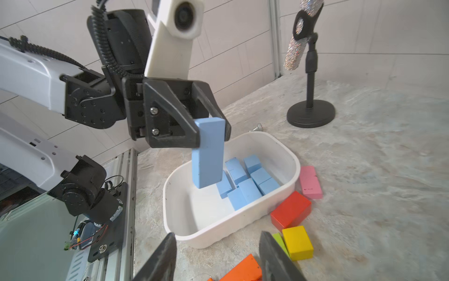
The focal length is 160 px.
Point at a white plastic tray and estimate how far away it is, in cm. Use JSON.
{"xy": [295, 168], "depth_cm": 26.0}
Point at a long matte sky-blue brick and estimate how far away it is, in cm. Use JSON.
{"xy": [207, 156], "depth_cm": 15.0}
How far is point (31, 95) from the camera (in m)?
0.211
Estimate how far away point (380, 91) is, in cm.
42.2
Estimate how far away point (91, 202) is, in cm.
33.5
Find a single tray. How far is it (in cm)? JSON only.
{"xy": [242, 219], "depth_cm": 25.1}
